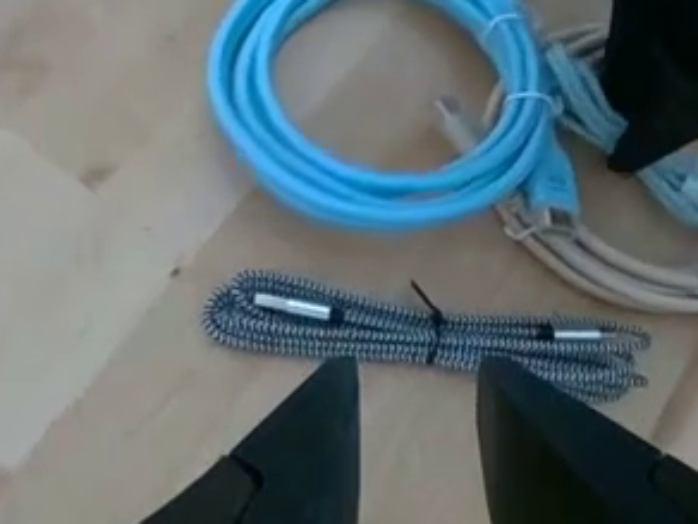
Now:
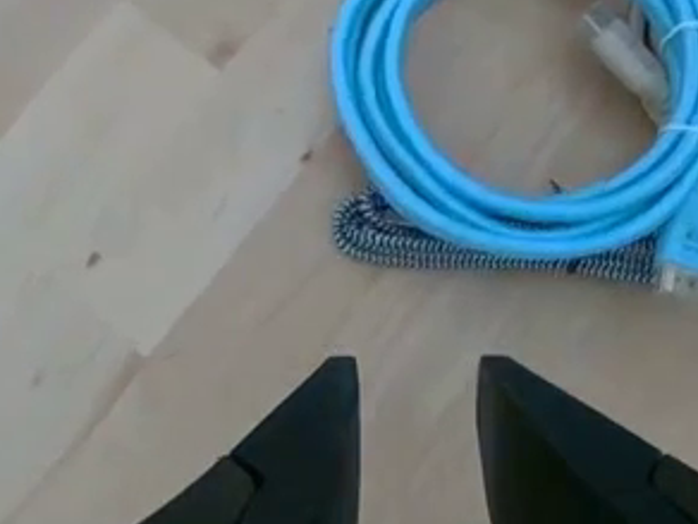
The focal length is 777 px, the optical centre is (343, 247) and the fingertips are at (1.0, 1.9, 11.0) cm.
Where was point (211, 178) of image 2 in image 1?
[82, 293]
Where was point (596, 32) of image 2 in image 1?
[445, 116]
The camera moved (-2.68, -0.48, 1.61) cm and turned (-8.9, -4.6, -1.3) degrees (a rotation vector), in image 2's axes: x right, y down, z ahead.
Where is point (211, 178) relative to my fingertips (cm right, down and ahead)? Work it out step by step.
Match in image 1: (82, 293)
Lens distortion: small
Without the rotation = (82, 293) rotated by (8.9, 4.6, 1.3) degrees = (149, 167)
Disparity in x = 149 - 211 = -62 px
Pixels from centre = 149 - 343 = -194 px
Depth = (focal length · move right - pixels from centre · move ahead) / disparity = (777 · (-2.68) - (-194) · 1.61) / (-62) = (-2082.36 - (-312.34)) / (-62) = -1770.02 / (-62) = 28.5 cm
Right of the camera = (x - centre x) · depth / focal length = (211 - 343) · 28.5 / 777 = -4.8 cm
Down from the camera = (y - centre y) · depth / focal length = (178 - 247) · 28.5 / 777 = -2.5 cm
From the fingertips = (right, down, depth) - fingertips = (-4.8, -2.5, 28.5) - (1.0, 1.9, 11.0) = (-5.8, -4.4, 17.5) cm
If I closed now, would that point be between the fingertips? no
